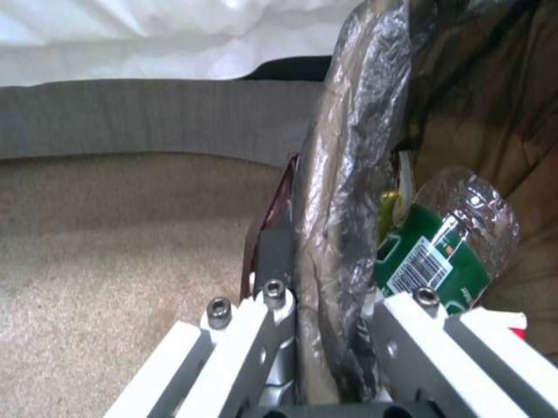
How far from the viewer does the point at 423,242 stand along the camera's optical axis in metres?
0.162

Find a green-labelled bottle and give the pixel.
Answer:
(442, 256)

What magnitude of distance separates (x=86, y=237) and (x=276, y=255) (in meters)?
0.470

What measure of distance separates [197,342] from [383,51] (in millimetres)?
101

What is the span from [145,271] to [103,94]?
23.3cm

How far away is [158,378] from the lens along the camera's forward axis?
0.242 feet

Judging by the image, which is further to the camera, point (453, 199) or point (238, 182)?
point (238, 182)

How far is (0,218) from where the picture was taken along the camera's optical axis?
460mm

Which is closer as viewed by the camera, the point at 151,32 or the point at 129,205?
the point at 151,32

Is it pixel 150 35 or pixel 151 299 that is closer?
pixel 150 35

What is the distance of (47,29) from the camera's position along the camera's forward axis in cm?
23.3

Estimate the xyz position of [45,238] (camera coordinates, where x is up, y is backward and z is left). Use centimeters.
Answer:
(-3.3, -45.4, 37.9)

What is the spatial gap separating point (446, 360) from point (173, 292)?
425 mm

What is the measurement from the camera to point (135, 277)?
0.441 meters

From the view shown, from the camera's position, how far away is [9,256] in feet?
1.418

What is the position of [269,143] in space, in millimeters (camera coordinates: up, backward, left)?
(92, -509, 15)

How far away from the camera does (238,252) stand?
0.477 meters

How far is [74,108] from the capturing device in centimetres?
47.1
